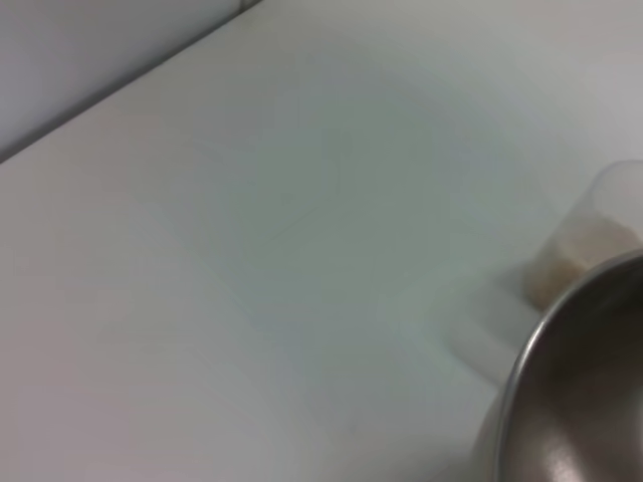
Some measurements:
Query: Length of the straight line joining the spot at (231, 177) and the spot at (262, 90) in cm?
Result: 7.6 cm
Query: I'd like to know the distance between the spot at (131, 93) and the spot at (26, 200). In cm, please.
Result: 9.5 cm
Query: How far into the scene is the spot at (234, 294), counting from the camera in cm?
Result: 30.6 cm
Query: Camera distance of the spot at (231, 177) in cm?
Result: 34.9 cm
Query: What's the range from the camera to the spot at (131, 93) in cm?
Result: 37.0 cm
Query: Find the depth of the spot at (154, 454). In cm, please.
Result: 25.7 cm
